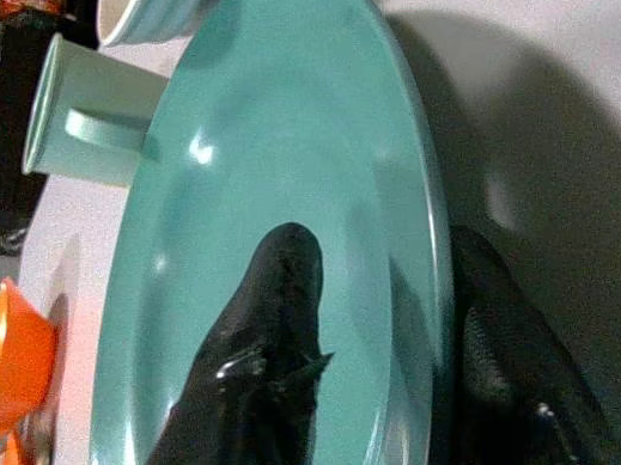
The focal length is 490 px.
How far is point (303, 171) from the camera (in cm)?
16.2
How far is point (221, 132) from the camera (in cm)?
20.3
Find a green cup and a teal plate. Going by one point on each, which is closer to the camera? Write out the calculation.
Green cup: pixel (97, 102), depth ~ 26.5 cm
Teal plate: pixel (288, 120), depth ~ 16.8 cm
Depths: 16.8 < 26.5
Closer to the camera: teal plate
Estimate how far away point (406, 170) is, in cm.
8.2
